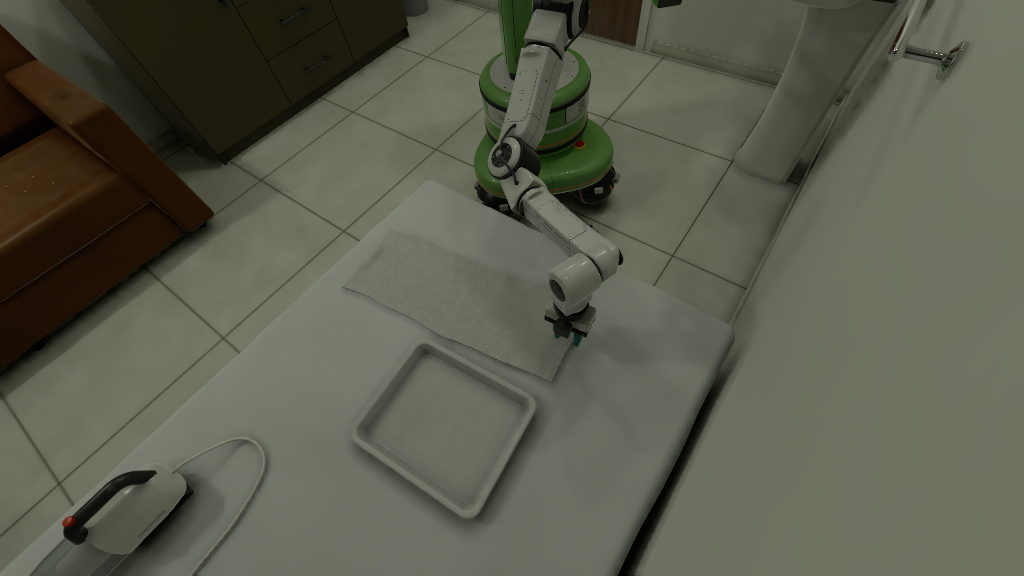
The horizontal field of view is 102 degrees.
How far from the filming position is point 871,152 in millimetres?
763

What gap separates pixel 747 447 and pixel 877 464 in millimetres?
291

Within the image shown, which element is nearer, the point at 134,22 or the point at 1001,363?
the point at 1001,363

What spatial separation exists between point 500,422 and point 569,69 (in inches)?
47.50

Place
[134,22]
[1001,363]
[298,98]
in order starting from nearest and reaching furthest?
[1001,363]
[134,22]
[298,98]

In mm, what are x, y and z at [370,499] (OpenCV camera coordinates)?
(-278, 416, 825)

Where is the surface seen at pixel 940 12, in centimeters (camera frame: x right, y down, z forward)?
(87.4, -56.2, 85.5)

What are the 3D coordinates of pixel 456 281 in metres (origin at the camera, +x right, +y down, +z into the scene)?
(-0.143, -0.017, 1.082)

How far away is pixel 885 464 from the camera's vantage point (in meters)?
0.248

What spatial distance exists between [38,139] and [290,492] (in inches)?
76.25

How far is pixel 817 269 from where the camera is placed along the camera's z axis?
2.215ft

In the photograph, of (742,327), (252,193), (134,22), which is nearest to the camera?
(742,327)

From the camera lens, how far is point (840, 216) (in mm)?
723

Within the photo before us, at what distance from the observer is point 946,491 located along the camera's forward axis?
0.639 ft

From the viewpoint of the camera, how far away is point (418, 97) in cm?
230.4

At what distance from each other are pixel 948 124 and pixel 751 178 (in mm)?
1461

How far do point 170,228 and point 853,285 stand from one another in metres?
2.241

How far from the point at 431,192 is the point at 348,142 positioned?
1.147 metres

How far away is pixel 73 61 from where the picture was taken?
1.829 m

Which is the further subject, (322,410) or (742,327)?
(742,327)

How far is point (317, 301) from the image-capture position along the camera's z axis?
109.0 cm

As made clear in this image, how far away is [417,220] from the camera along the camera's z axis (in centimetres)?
121.5

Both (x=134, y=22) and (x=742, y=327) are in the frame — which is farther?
(x=134, y=22)
